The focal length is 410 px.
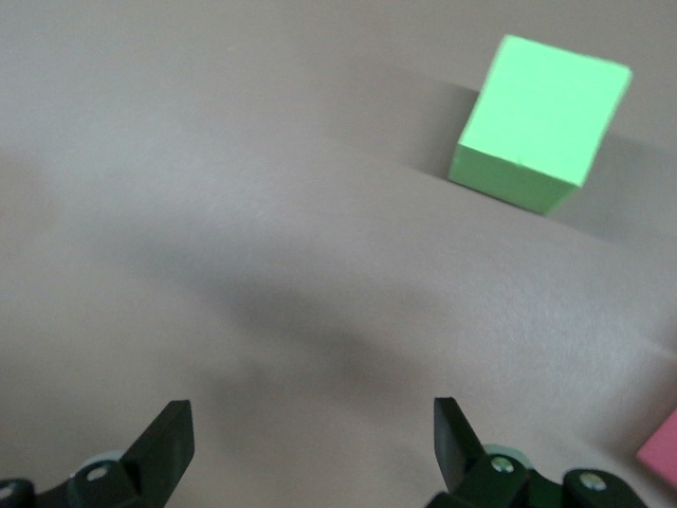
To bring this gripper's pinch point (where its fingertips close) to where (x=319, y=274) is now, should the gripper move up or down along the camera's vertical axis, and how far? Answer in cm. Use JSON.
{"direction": "up", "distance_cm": 4.7}

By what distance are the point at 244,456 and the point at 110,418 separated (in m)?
0.104

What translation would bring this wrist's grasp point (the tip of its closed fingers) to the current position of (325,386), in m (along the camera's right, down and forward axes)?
(0.001, 0.022, 0.091)

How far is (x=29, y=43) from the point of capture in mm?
350

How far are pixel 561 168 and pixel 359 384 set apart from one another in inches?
6.39

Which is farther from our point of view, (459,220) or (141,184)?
(141,184)

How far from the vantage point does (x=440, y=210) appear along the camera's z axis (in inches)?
10.03

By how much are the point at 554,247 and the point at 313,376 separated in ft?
0.539

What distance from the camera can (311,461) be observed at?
0.821 feet

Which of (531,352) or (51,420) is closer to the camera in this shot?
(531,352)

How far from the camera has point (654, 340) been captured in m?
0.219

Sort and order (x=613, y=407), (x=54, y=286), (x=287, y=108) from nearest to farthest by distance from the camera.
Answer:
(x=613, y=407)
(x=287, y=108)
(x=54, y=286)

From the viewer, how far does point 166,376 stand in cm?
27.9

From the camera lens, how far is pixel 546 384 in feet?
0.747

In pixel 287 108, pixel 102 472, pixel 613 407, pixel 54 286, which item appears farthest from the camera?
pixel 54 286

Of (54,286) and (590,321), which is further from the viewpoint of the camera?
(54,286)

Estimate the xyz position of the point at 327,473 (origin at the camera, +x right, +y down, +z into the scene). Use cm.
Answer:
(-0.8, 13.2, 24.7)

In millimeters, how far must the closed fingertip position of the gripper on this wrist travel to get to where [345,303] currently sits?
101

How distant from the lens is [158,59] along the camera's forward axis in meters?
0.318

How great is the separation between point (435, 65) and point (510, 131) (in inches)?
3.87

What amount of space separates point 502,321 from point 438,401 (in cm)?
11.2

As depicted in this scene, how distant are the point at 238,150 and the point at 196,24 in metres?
0.114

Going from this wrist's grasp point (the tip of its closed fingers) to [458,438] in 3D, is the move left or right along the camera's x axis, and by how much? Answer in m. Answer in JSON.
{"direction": "right", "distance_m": 0.045}

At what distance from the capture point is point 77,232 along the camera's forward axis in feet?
1.024

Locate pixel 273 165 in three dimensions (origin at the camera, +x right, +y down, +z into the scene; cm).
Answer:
(-4.7, -6.2, 28.4)

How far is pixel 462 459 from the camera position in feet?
0.376

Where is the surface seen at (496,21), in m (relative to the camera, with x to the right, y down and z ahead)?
(0.101, -0.152, 0.263)
